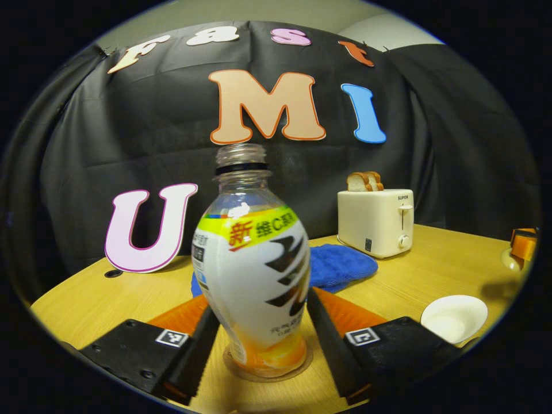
1. Give me the range from the camera to pixel [275, 136]. Measure in inches. Round it. Spell it out.
Twenty inches
2. Give me the range from the camera to pixel [213, 274]. Measure in inches. Round it. Spell it out.
Three inches
3. Give me the range from the camera to pixel [220, 244]. Measure in inches. Round it. Spell it out.
Three inches
4. Give me the range from the camera to pixel [264, 86]. Measure in inches. Round it. Spell it out.
Eighteen inches
